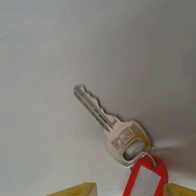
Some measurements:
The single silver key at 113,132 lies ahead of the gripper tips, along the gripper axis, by 2.7cm.
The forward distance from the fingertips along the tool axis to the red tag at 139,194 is 0.6cm.
